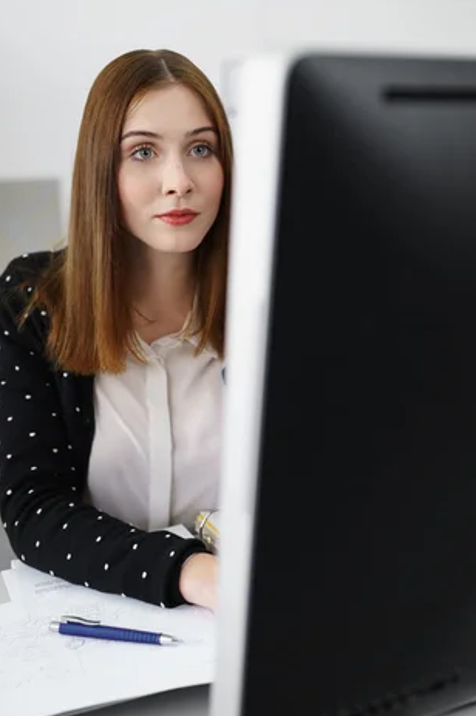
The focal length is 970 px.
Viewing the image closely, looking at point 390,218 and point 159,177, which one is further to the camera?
point 159,177

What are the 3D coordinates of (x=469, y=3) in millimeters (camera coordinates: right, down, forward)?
(934, -1432, 3856)

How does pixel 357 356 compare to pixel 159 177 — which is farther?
pixel 159 177

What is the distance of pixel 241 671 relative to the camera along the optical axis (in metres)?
0.47

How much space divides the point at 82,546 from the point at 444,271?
619 millimetres

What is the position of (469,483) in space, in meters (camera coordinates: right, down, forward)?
(0.12, 0.07, 0.51)

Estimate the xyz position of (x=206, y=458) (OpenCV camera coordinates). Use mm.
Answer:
(-41, 131, 1271)

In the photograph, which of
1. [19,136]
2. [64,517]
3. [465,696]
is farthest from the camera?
[19,136]

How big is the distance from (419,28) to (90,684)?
3545 mm

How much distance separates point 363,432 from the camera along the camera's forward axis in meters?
0.46

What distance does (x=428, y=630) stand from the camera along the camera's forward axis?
0.52m

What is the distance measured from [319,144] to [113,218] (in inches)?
32.4

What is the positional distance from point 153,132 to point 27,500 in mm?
459

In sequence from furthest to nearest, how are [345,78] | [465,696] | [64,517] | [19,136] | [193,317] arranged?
[19,136] → [193,317] → [64,517] → [465,696] → [345,78]

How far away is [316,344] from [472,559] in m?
0.18

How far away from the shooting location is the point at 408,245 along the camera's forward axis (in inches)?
17.7

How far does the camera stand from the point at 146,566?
3.02ft

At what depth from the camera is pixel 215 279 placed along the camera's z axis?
1294 millimetres

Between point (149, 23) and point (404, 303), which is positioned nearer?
point (404, 303)

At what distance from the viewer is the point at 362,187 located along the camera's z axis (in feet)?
1.40

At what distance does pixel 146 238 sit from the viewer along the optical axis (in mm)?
1194

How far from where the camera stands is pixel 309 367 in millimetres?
439
